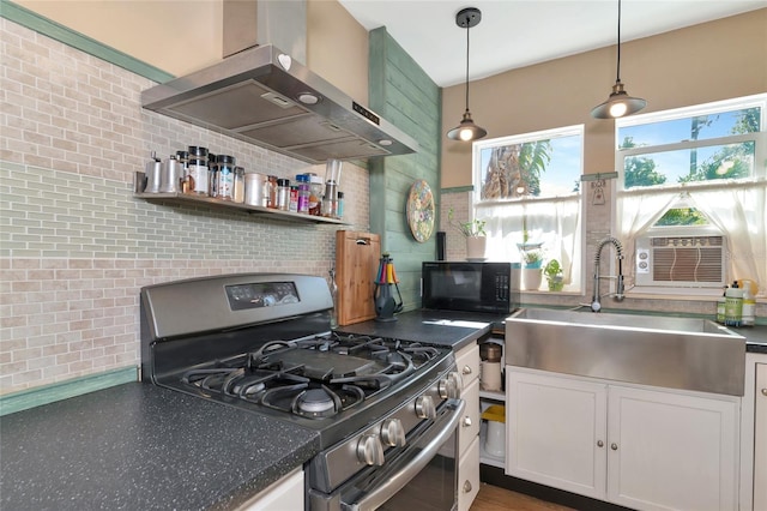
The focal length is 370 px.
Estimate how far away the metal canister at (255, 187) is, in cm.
129.7
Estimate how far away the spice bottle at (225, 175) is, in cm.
120.5
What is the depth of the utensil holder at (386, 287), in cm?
204.7
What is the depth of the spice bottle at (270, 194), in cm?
138.0
